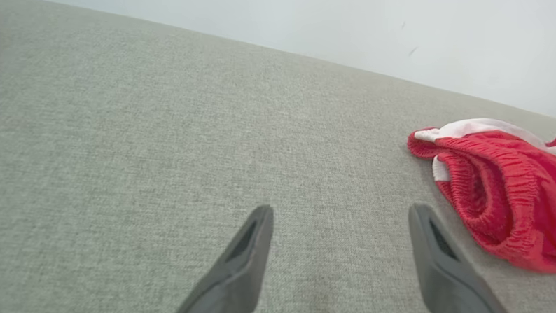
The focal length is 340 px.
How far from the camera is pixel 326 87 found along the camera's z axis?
309 millimetres

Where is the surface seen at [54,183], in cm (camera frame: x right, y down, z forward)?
(-10.1, 1.2, 17.0)

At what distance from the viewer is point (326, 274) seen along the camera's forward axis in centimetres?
15.6

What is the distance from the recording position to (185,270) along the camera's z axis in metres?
0.148

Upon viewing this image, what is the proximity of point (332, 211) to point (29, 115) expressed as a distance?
0.560 feet

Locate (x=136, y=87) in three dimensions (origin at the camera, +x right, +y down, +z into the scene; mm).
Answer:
(-91, -45, 245)

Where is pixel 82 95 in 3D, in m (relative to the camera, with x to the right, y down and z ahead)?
(-0.116, -0.036, 0.226)

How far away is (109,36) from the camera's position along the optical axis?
0.311 meters

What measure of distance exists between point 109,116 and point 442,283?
20.1 centimetres

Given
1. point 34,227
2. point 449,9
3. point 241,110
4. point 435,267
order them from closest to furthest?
point 435,267 < point 34,227 < point 241,110 < point 449,9

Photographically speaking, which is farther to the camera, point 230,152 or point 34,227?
point 230,152

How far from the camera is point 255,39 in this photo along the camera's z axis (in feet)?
1.828

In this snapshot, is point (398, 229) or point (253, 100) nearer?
point (398, 229)

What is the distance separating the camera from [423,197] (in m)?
0.207

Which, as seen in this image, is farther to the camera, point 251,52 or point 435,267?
point 251,52

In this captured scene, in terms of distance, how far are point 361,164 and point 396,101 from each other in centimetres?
12.9

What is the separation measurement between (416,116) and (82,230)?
0.261 meters

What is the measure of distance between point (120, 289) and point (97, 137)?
92 mm

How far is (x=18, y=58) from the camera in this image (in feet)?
0.821

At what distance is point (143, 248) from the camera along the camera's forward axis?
0.152 meters

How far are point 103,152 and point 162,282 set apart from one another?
8.2 centimetres

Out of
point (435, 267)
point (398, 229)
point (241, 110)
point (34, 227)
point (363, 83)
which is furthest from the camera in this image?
point (363, 83)

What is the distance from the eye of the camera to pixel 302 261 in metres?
0.159
